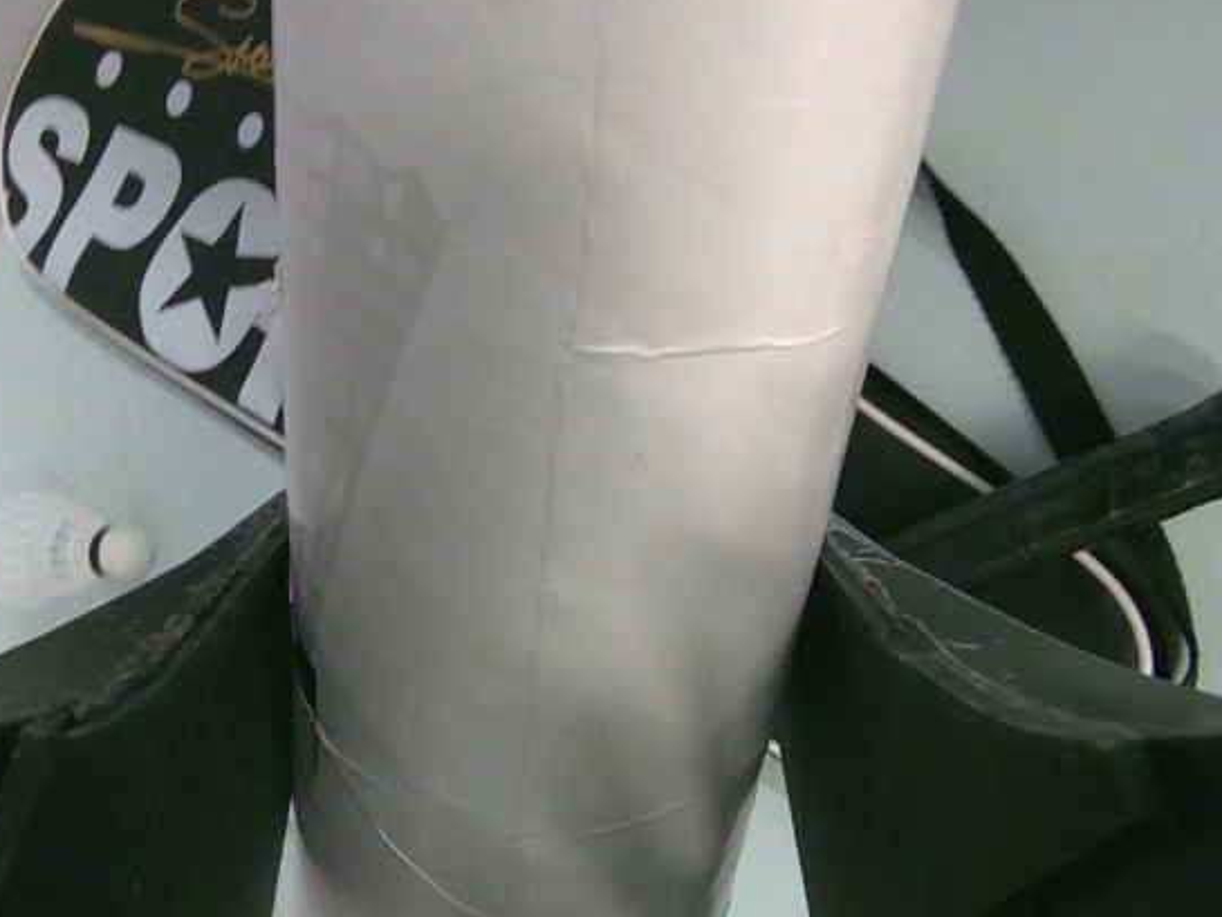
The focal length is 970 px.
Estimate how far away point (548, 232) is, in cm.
6.9
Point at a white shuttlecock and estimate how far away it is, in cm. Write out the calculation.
Position in the image: (52, 550)
Endpoints: (49, 495), (72, 591)
Apparent size = √((72 − 49)² + (591 − 495)²) = 99 px
Real size ≈ 5.2 cm
Distance = focal length × real size / apparent size = 970 × 5.2 / 99 = 50.9 cm
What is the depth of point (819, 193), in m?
0.072
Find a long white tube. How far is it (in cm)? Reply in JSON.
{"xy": [615, 32], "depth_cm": 6.4}
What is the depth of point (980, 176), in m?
0.338
